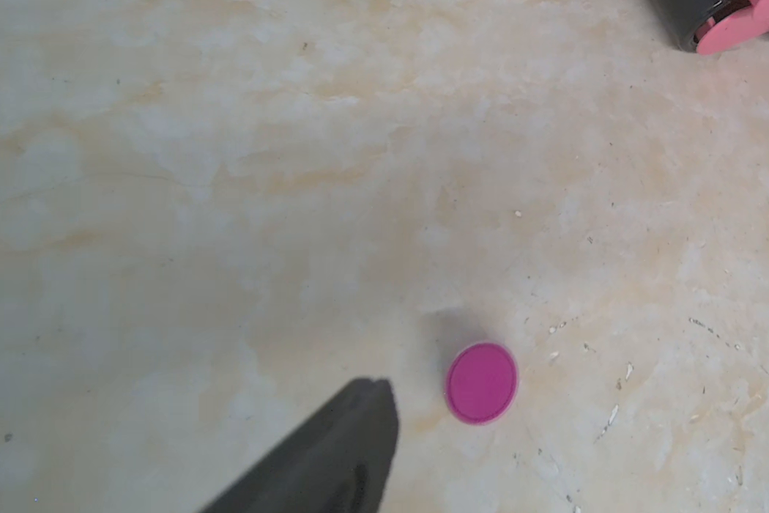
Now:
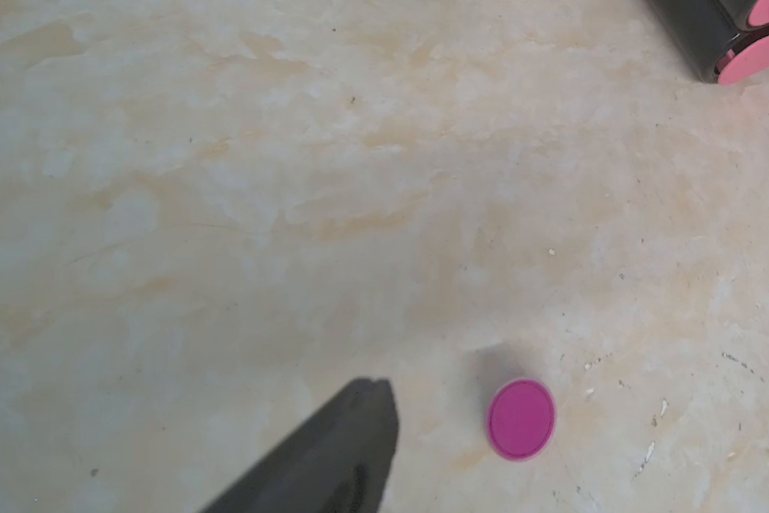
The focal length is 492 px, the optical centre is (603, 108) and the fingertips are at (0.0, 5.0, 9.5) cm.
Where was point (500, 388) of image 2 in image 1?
[461, 351]
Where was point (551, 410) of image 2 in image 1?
[513, 374]
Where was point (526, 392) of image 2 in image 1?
[488, 355]
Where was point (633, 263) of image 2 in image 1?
[602, 227]
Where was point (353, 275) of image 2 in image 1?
[303, 232]
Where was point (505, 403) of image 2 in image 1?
[465, 366]
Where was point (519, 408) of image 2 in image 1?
[480, 371]
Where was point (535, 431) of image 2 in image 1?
[496, 394]
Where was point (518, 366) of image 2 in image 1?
[481, 329]
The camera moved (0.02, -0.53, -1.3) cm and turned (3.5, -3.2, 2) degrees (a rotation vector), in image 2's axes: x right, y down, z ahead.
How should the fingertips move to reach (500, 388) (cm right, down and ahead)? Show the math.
Same point in image 1: (461, 351)
Lens distortion: small
Without the rotation = (461, 351) rotated by (-3.5, 3.2, -2) degrees = (495, 390)
Shift in x = 495 - 500 = -5 px, too small to triangulate
Depth ≈ 25.6 cm
Right of the camera ≈ -5.4 cm
Down from the camera ≈ 13.6 cm
From the fingertips = (right, down, depth) - fingertips = (-5.4, 13.6, 25.6) - (0.0, 5.0, 9.5) = (-5.4, 8.6, 16.1) cm
Would closing now pinch that exact spot? no
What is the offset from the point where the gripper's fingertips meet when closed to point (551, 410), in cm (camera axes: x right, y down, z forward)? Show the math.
Same point in image 1: (513, 374)
Lens distortion: small
Without the rotation = (513, 374) rotated by (-3.5, 3.2, -2) degrees = (549, 414)
Shift in y = 414 - 410 = 4 px, too small to triangulate
Depth ≈ 23.1 cm
Right of the camera ≈ -2.5 cm
Down from the camera ≈ 13.3 cm
From the fingertips = (right, down, depth) - fingertips = (-2.5, 13.3, 23.1) - (0.0, 5.0, 9.5) = (-2.5, 8.3, 13.6) cm
Would closing now pinch that exact spot? no
